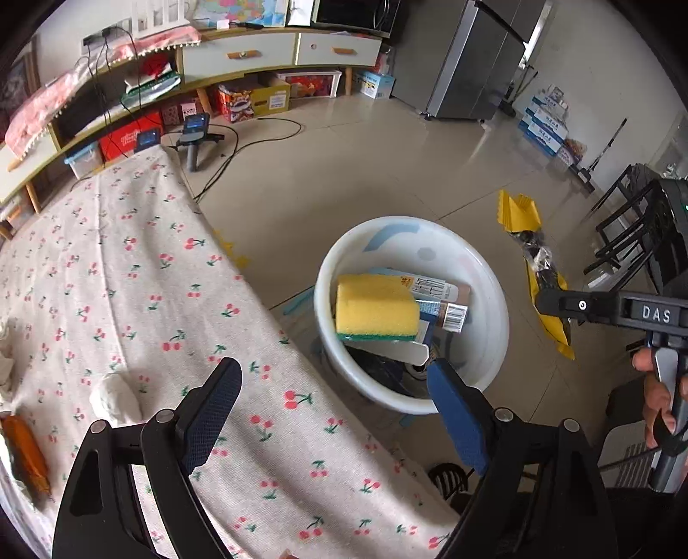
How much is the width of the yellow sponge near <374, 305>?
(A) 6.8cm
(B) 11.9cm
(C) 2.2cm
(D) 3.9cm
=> A
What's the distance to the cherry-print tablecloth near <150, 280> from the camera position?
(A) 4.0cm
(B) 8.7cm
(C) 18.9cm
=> C
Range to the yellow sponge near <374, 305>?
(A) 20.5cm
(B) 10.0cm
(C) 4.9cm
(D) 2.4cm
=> A
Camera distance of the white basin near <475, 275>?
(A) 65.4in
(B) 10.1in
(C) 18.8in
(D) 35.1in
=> B
